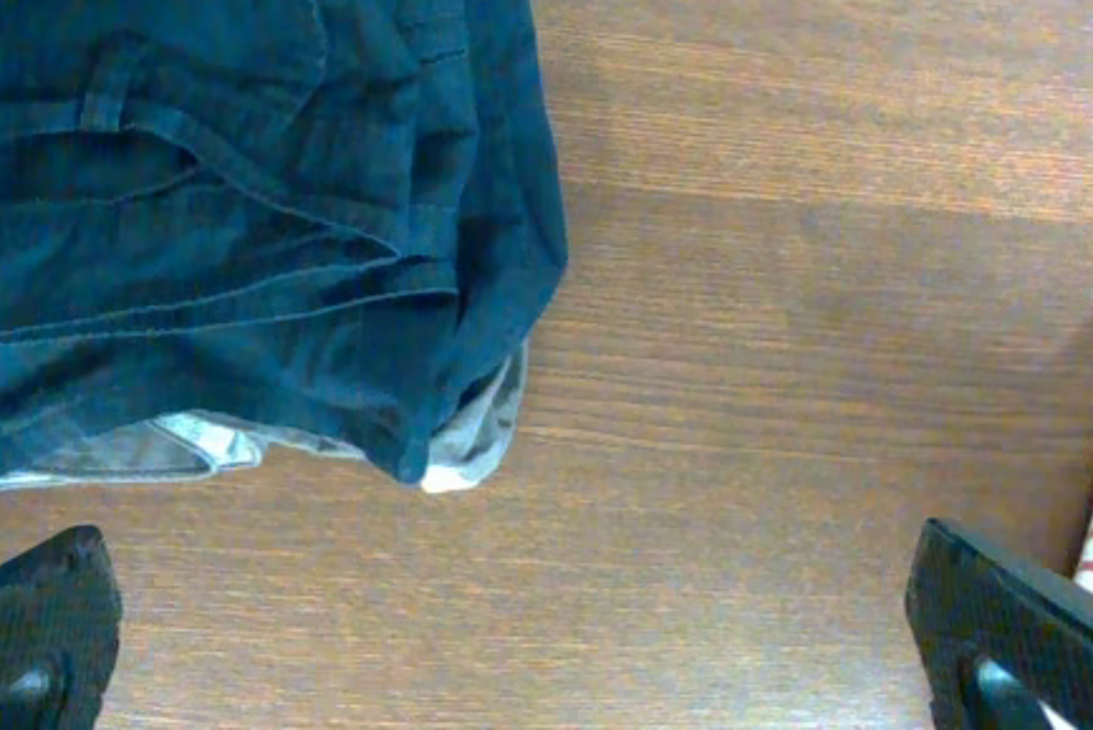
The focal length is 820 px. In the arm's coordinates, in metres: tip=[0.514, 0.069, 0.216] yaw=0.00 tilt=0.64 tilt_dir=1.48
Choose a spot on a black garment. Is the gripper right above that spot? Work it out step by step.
Black garment: pixel (132, 157)
Where the gripper would land: (477, 476)
Gap right in the picture ≈ -0.111 m
Gap up in the picture ≈ 0.099 m
Picture right, in the arm's axes = (cos(yaw), sin(yaw)) = (cos(0.00), sin(0.00)) = (1.000, 0.000)
Picture up, in the arm's axes = (-sin(yaw), cos(yaw)) = (0.000, 1.000)
Move = gap right × picture right + gap up × picture up = -0.111 × (1.000, 0.000) + 0.099 × (0.000, 1.000) = (-0.111, 0.099) m
Target = tip + move = (0.514, 0.069) + (-0.111, 0.099) = (0.403, 0.168) m
Distance to move = √((-0.111)² + 0.099²) = 0.149 m
Lined up (within 0.02 m)? 0.149 ≥ 0.02, so no
